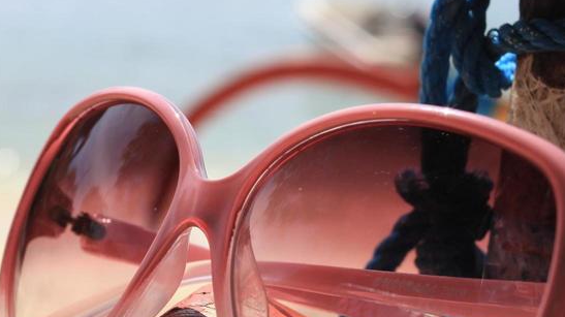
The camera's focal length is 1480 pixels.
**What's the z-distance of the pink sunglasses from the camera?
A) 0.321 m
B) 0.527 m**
A

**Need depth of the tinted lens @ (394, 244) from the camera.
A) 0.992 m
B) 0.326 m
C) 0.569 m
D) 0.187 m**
B

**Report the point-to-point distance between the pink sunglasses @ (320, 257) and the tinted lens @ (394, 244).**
0.017 m

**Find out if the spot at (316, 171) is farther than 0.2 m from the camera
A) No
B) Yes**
B

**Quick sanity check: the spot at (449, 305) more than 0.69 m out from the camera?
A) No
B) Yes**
A

